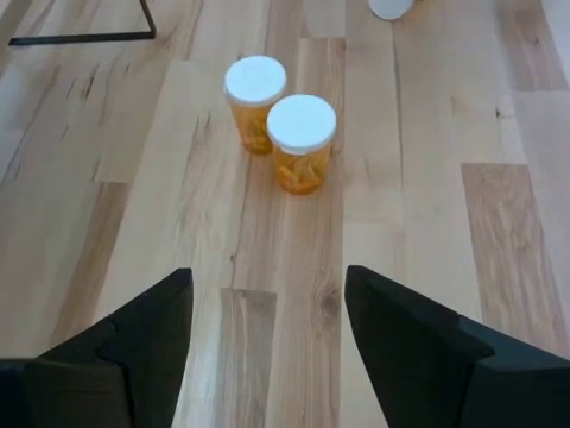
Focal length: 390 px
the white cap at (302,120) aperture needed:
4.4 cm.
